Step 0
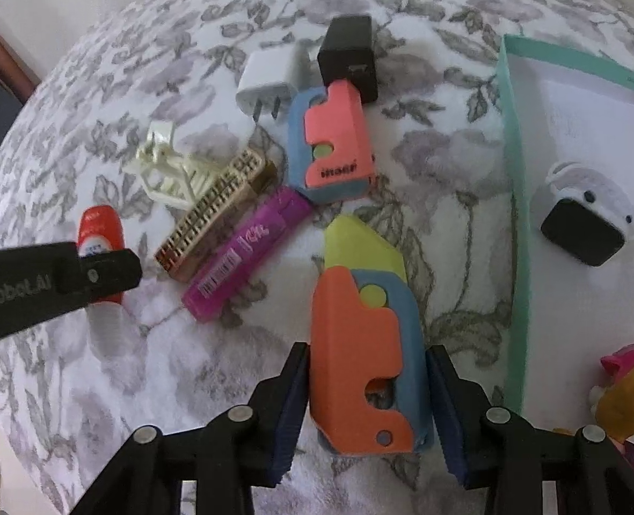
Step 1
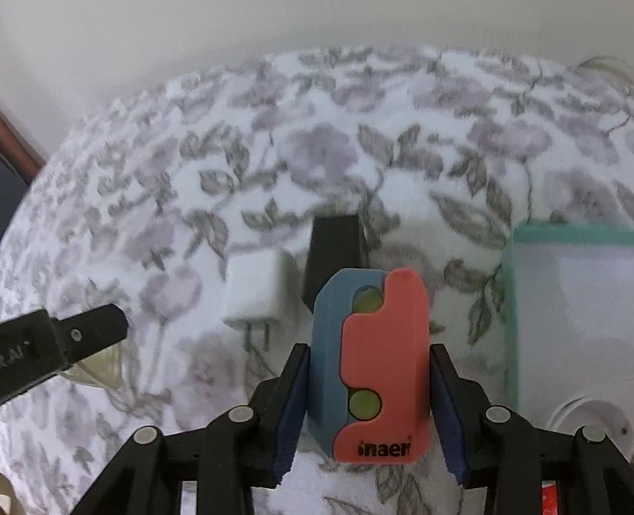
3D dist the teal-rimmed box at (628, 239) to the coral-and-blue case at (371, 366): 6.6 inches
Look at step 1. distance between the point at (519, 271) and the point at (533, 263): 0.4 inches
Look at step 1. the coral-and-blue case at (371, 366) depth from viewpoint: 3.9 inches
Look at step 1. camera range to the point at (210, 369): 7.5 inches
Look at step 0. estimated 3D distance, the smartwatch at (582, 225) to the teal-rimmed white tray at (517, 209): 1.2 inches
